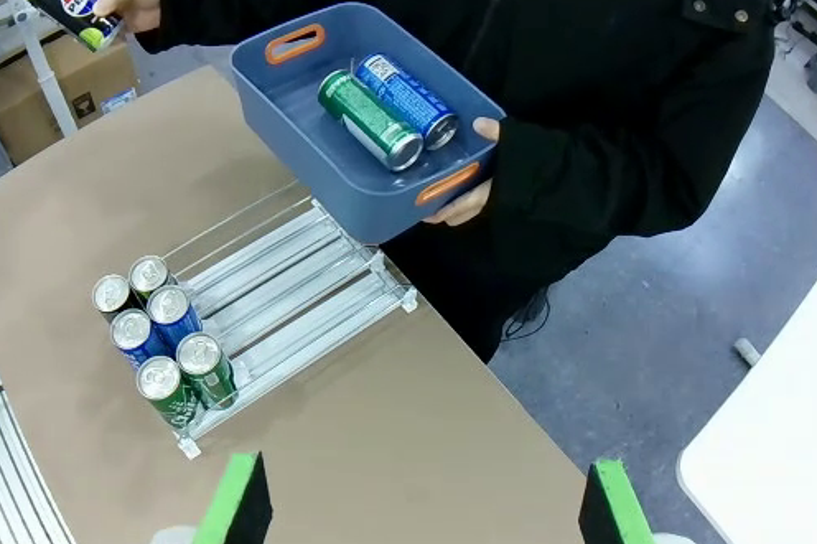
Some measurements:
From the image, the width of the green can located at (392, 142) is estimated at 43 millimetres.
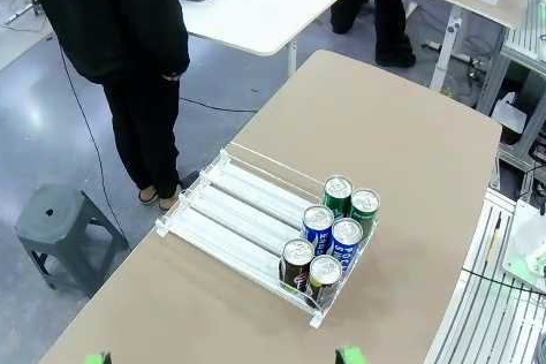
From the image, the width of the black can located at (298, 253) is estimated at 49 millimetres.
